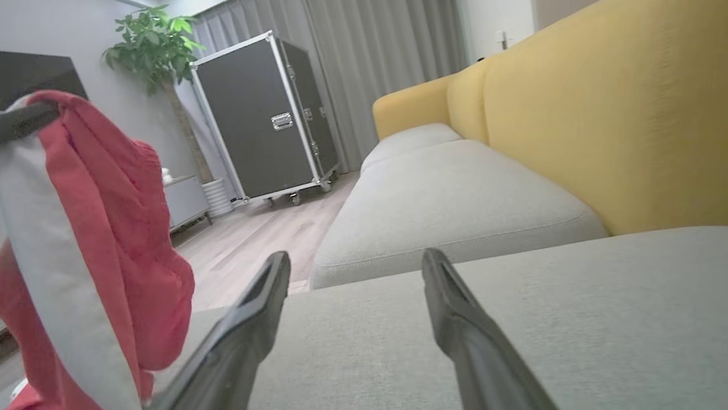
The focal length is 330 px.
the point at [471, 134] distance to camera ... 177.2 centimeters.
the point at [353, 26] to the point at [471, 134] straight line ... 217.7 centimeters.
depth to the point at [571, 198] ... 63.0 centimeters.
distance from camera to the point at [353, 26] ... 333.6 centimeters.
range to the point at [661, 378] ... 21.2 centimeters.
